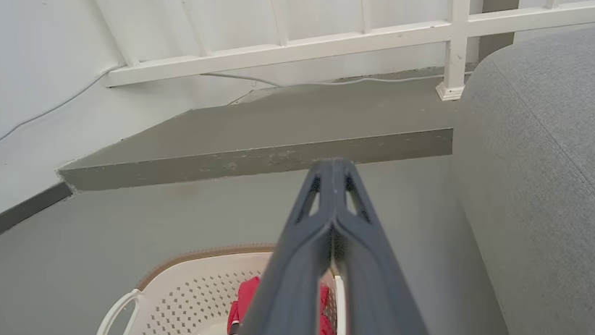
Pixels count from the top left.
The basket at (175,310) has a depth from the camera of 0.55 meters.
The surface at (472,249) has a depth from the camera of 0.59 meters.
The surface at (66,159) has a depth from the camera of 0.95 meters.
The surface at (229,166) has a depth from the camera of 0.88 meters.
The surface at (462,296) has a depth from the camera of 0.53 meters.
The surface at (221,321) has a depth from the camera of 0.59 meters.
